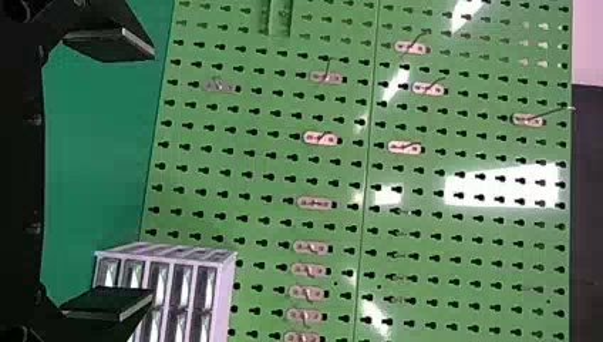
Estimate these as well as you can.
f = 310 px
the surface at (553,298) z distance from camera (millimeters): 705
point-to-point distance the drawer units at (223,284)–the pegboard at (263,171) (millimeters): 256
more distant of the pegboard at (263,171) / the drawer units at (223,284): pegboard
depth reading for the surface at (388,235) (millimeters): 704
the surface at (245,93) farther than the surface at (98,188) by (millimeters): 198
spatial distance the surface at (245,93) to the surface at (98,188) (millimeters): 365
